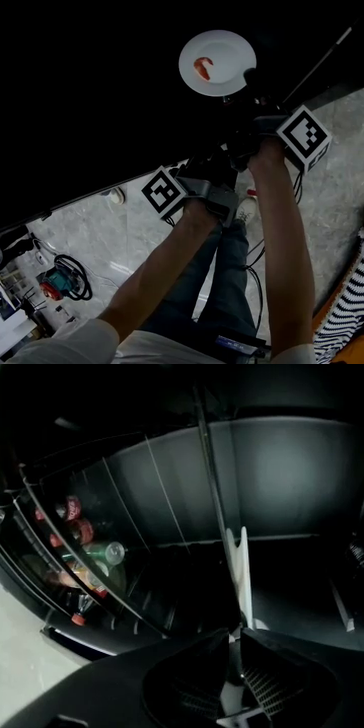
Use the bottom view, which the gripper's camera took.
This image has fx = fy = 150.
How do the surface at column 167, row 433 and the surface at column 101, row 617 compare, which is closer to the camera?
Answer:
The surface at column 167, row 433.
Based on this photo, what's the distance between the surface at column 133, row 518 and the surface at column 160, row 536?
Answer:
3.4 inches.
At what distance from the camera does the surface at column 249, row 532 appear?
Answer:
13.9 inches.
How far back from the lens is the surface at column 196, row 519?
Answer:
14.9 inches.
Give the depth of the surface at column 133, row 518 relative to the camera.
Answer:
17.1 inches.
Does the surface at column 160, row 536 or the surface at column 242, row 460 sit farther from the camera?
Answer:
The surface at column 160, row 536.
